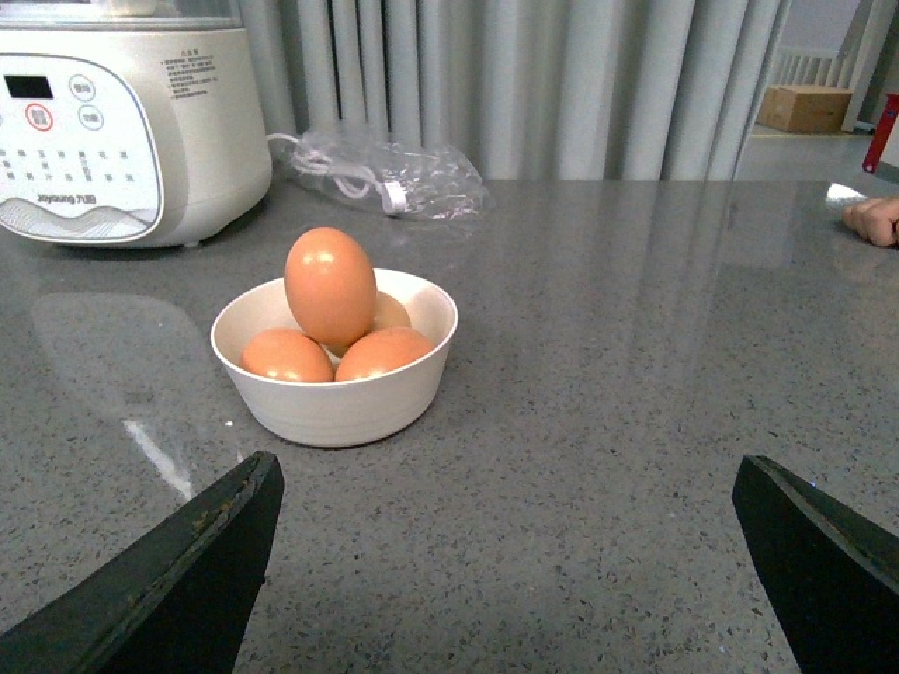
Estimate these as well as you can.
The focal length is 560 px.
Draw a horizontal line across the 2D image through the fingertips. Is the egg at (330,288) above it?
Yes.
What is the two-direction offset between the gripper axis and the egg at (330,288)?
The gripper should go 2.5 inches to the left and 1.4 inches down.
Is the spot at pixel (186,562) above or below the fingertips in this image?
The spot at pixel (186,562) appears below the fingertips in the image.
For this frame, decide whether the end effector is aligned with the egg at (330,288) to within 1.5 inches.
No.
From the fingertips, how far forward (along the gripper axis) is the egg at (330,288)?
That'd be 6.1 inches.
